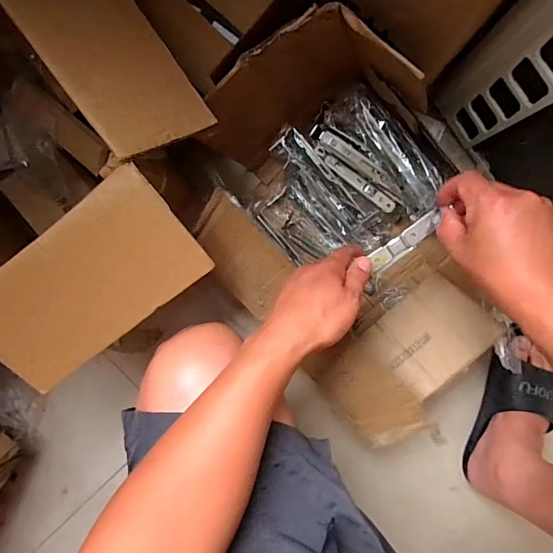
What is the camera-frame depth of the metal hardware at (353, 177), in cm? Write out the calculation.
Opposite edges: (310, 132), (396, 204)
Actual span across the line of sight: about 17.7 cm
Span in pixels = sqrt((396 - 310)^2 + (204 - 132)^2) = 112 px
Focal length: about 410 px
Depth = focal length * actual span / span in pixels = 410 * 17.7 / 112 = 64.8 cm
